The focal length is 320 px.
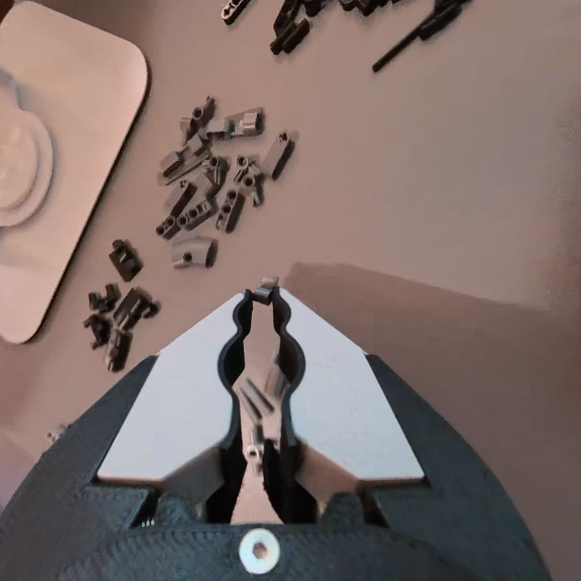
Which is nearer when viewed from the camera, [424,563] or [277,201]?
[424,563]

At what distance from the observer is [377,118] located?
17.4cm

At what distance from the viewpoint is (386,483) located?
6.1 cm

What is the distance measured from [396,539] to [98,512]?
51mm

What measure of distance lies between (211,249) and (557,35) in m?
0.178

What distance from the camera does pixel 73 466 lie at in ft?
0.189

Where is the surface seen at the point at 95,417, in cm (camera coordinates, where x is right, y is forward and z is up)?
(-4.6, 6.8, -3.0)

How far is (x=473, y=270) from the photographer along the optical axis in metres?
0.153

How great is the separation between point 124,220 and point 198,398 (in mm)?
177

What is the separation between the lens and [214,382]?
8.1cm

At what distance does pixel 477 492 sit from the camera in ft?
0.197

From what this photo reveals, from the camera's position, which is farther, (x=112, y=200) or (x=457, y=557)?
(x=112, y=200)

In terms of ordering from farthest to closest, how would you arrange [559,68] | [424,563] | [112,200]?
1. [112,200]
2. [559,68]
3. [424,563]

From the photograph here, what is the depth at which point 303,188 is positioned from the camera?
17.9 cm

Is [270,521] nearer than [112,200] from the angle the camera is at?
Yes

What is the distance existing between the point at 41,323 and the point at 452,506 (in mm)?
271

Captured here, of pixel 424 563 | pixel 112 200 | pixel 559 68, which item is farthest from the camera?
pixel 112 200

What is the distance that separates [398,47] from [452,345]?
0.141 m

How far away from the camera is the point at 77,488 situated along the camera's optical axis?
0.176ft

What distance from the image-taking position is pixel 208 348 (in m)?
0.094

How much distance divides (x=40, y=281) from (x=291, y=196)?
0.631 ft

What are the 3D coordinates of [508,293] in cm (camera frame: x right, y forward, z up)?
(9.1, 14.8, -0.3)

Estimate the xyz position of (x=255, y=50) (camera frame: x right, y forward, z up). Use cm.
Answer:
(-2.2, 19.8, 13.3)
